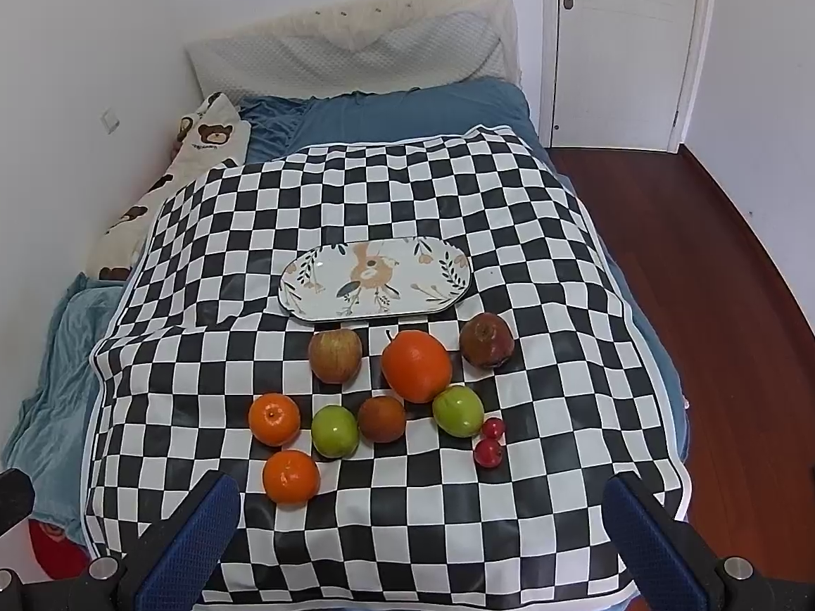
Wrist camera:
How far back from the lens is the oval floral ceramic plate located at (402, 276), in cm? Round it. The oval floral ceramic plate located at (402, 276) sits about 64 cm away.
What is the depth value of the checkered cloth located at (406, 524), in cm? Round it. Estimated at 43 cm.
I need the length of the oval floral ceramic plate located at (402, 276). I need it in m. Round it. That's around 0.28 m.
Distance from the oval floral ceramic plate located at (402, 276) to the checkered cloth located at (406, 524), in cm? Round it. Roughly 36 cm.
